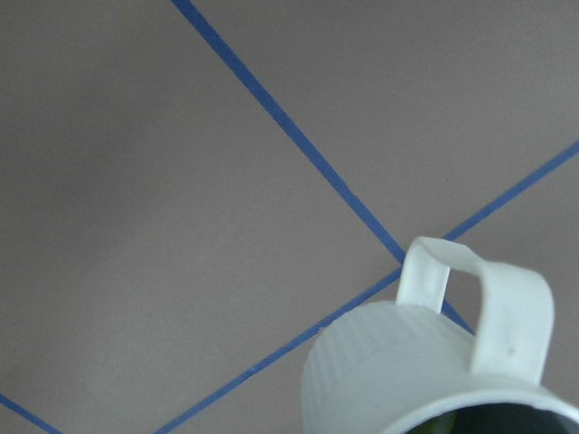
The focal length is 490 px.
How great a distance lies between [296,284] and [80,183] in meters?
0.20

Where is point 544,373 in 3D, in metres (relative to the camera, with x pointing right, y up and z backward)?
(0.265, -0.162, -0.515)

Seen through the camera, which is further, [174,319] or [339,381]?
[174,319]

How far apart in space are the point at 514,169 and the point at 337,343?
300mm

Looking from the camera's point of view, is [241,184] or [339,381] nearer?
[339,381]

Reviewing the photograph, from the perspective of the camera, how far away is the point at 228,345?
472mm

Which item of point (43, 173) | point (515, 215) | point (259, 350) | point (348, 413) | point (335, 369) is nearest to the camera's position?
point (348, 413)

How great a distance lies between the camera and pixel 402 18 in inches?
13.94

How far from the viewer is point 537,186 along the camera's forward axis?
420mm

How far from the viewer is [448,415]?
185 mm

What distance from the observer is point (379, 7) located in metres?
0.35

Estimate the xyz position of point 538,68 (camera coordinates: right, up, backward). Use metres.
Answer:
(0.189, 0.114, -0.376)

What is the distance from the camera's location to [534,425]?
16.3 centimetres

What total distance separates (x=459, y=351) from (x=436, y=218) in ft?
0.93

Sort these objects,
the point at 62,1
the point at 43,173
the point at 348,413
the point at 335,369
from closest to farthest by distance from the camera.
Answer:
the point at 348,413
the point at 335,369
the point at 62,1
the point at 43,173

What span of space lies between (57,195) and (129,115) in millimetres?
92

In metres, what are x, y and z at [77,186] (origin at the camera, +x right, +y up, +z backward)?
(-0.170, 0.025, -0.392)

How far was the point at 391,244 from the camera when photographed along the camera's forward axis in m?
0.44

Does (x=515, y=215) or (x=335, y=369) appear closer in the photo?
(x=335, y=369)

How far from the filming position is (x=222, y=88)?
0.37 m

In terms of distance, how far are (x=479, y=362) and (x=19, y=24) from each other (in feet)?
1.18

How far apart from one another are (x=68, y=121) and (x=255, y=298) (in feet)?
0.71

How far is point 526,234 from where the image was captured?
44.1 centimetres
